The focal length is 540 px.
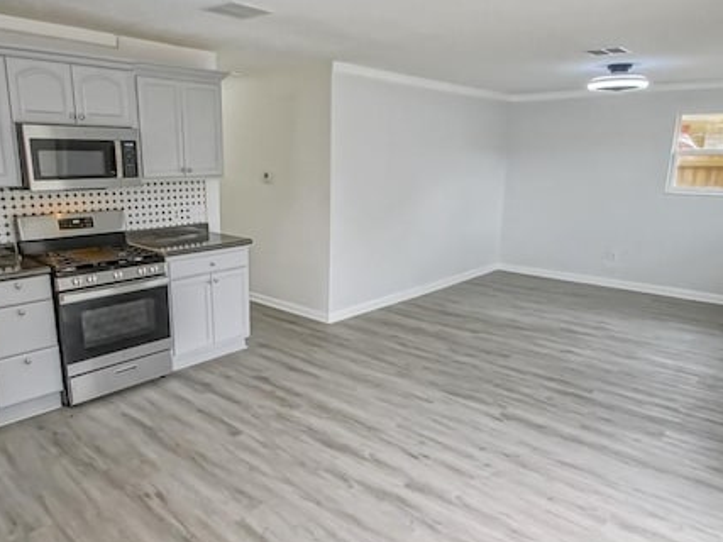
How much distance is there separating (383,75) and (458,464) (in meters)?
3.88

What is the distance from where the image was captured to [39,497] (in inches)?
104

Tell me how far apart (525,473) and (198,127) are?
3.39 meters

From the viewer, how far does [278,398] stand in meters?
3.74

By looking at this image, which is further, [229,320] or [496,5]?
[229,320]

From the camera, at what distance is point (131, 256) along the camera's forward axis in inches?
146

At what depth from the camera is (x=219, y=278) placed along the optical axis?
431cm

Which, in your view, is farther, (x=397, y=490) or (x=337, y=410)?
(x=337, y=410)

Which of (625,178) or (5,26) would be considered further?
(625,178)

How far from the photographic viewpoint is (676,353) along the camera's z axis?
15.6ft

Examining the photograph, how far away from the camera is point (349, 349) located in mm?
4683

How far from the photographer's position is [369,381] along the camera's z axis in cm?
404

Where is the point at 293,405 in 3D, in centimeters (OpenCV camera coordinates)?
(-46, 92, 364)

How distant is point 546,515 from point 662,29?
308 cm

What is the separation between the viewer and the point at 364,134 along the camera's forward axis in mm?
5352

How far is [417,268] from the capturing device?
645 cm

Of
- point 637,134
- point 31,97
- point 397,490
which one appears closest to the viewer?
point 397,490

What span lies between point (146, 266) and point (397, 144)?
10.1 feet

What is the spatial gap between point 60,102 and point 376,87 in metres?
2.94

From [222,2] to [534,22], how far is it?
73.8 inches

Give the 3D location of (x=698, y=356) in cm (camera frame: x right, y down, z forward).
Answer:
(293, 74, 469)

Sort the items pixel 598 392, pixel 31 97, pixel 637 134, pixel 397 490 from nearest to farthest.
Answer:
pixel 397 490
pixel 31 97
pixel 598 392
pixel 637 134

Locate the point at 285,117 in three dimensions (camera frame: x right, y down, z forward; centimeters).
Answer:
(-76, -153, 539)
